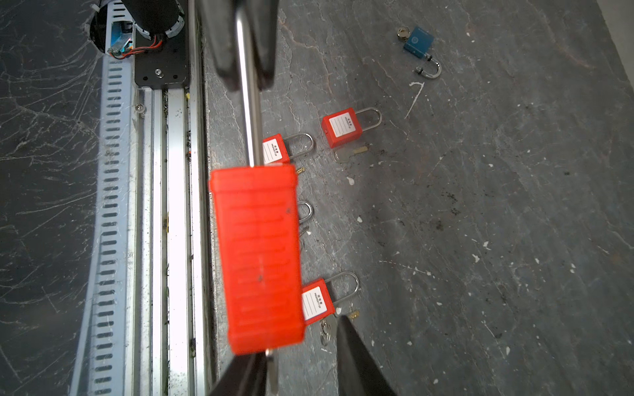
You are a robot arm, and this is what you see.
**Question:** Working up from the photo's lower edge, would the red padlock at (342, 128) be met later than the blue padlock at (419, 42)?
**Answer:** No.

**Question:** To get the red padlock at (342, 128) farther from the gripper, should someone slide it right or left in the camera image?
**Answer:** Right.

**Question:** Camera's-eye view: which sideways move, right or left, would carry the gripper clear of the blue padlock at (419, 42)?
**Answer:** Left.

